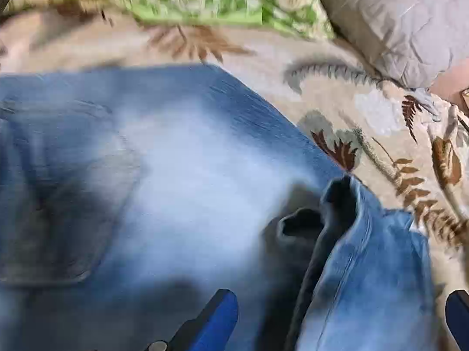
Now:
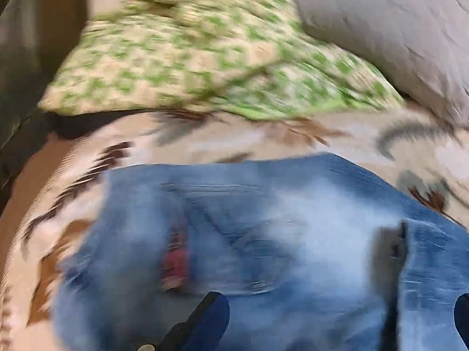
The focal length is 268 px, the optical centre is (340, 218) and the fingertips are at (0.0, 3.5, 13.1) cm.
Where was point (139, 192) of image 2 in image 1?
out of view
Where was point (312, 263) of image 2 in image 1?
[153, 232]
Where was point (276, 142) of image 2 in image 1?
[159, 50]
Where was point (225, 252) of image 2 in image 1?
[33, 213]
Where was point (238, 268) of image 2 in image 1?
[45, 240]
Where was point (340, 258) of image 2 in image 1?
[199, 227]
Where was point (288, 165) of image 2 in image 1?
[154, 76]
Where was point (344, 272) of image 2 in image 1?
[203, 251]
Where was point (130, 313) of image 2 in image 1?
out of view
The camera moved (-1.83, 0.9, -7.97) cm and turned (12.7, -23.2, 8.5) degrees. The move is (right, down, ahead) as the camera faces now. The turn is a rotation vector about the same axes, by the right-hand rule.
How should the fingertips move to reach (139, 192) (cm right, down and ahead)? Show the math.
In image 1: out of view, so can't triangulate
Depth by eye ≈ 18.8 cm
Right of the camera ≈ -17.9 cm
Down from the camera ≈ -2.3 cm
Offset = (right, down, depth) - fingertips = (-17.9, -2.3, 18.8) - (0.0, 3.5, 13.1) = (-17.9, -5.8, 5.7) cm
Between the fingers? no
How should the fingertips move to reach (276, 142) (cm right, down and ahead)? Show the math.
In image 1: (159, 50)
Lens distortion: too large to triangulate
Depth by eye ≈ 34.4 cm
Right of the camera ≈ -8.6 cm
Down from the camera ≈ -10.3 cm
Offset = (right, down, depth) - fingertips = (-8.6, -10.3, 34.4) - (0.0, 3.5, 13.1) = (-8.6, -13.8, 21.3) cm
Between the fingers? no
